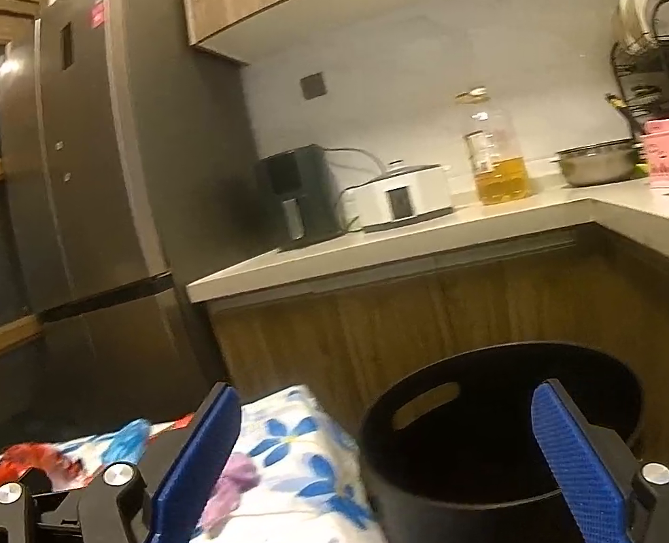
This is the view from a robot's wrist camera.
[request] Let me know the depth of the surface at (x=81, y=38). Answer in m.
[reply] Somewhere near 0.885 m.
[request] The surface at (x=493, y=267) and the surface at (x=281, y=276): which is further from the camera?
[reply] the surface at (x=281, y=276)
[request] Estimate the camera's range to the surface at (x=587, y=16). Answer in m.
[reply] Maybe 1.034 m.
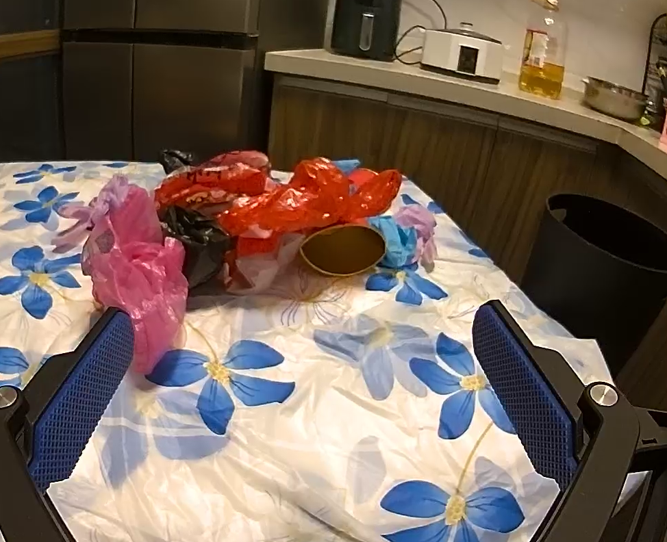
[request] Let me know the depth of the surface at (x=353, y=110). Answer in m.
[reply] Somewhere near 1.026 m.
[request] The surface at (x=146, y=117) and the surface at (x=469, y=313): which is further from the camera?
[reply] the surface at (x=146, y=117)
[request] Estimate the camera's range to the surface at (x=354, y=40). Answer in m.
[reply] Maybe 1.160 m.
